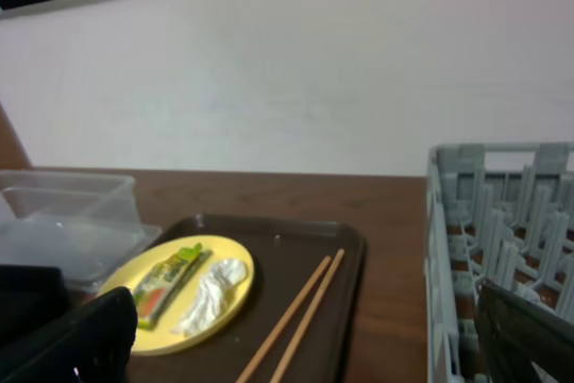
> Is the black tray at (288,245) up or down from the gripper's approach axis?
Shift down.
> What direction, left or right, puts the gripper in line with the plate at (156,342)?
Easy: left.
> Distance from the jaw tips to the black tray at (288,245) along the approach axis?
32.5 cm from the fingertips.
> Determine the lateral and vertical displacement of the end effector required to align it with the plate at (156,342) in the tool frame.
The in-plane displacement from the gripper axis to the plate at (156,342) amounts to 14.5 cm to the left and 21.4 cm down.
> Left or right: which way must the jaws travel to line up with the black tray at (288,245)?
Left, that's it.
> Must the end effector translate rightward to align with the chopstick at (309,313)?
Yes.
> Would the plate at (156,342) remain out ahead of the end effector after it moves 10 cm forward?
Yes.
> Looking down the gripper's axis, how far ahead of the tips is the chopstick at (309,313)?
It's 19.8 cm.
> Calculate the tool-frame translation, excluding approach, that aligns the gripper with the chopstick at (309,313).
The gripper should go 1.0 cm to the right and 19.1 cm down.
